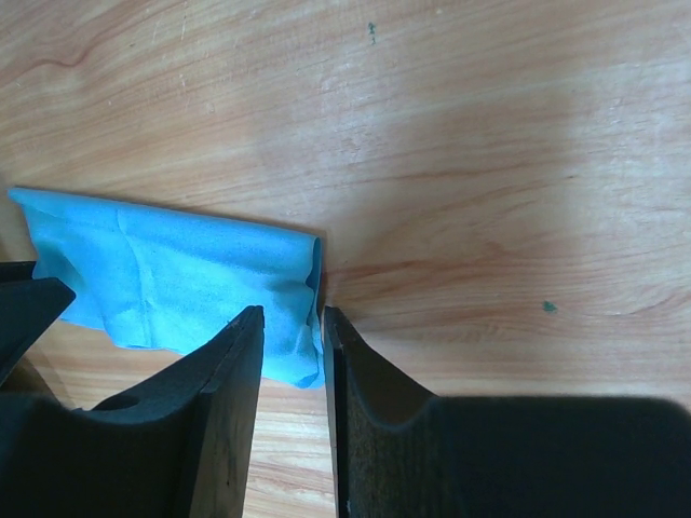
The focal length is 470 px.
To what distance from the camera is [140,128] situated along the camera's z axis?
14.2 centimetres

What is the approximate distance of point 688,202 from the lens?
0.336ft

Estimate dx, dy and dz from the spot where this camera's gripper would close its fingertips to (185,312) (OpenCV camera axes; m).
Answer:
(-0.043, 0.001, 0.022)

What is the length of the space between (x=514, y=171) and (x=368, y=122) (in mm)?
37

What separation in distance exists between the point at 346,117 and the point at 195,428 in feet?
0.275

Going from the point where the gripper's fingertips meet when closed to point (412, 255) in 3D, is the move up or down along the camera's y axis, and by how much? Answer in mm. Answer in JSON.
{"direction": "up", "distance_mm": 20}

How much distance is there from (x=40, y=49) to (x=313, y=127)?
0.320 feet

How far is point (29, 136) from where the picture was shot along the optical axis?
0.162 m

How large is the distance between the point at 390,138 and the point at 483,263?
0.134 ft

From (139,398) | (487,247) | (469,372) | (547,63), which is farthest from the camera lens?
(469,372)

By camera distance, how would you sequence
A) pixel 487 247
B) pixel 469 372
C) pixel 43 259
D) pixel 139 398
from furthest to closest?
pixel 43 259, pixel 469 372, pixel 487 247, pixel 139 398

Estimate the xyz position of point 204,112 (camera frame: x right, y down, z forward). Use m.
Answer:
(-0.041, -0.043, 0.132)

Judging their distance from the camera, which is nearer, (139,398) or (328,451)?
(139,398)

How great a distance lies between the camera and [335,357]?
10.1 centimetres

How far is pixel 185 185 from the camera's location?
147mm

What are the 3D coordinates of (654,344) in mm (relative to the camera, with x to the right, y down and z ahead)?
(76, 21, 119)

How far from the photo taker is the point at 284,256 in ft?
0.468

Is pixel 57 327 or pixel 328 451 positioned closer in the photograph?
pixel 328 451

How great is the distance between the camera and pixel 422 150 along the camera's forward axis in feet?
0.380

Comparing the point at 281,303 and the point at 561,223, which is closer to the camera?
the point at 561,223

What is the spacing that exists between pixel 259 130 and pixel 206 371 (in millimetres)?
71

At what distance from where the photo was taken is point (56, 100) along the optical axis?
14.9cm

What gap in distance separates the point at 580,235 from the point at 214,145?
0.332 ft

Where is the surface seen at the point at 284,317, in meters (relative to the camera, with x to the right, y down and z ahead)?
(-0.020, 0.019, 0.153)

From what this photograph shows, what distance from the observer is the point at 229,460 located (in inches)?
3.54

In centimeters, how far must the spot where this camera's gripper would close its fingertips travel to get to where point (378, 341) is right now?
2.9

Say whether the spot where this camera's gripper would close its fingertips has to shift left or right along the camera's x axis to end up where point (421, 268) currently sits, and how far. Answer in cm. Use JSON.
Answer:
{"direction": "right", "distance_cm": 3.8}
